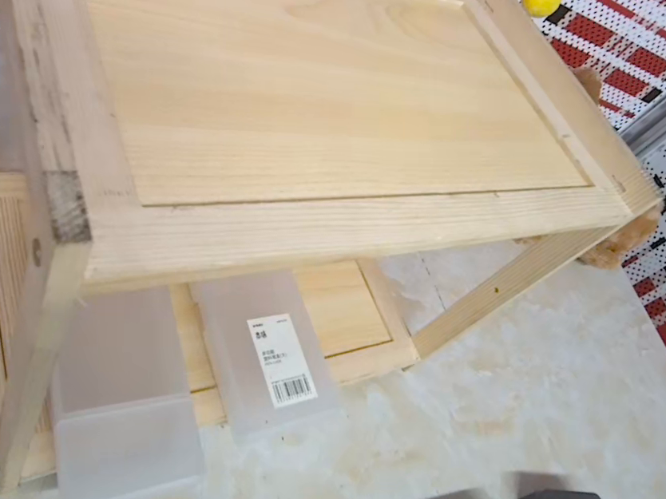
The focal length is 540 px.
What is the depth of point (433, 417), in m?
0.445
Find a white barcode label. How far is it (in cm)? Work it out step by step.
Pixel: (290, 382)
Edges: (268, 316), (296, 402)
Size in pixels = √((296 − 268)² + (402 − 316)²) = 90 px
True size ≈ 5.5 cm
Depth = focal length × true size ÷ size in pixels = 540 × 5.5 ÷ 90 = 33.0 cm
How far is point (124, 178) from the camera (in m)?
0.154
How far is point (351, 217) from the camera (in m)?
0.191
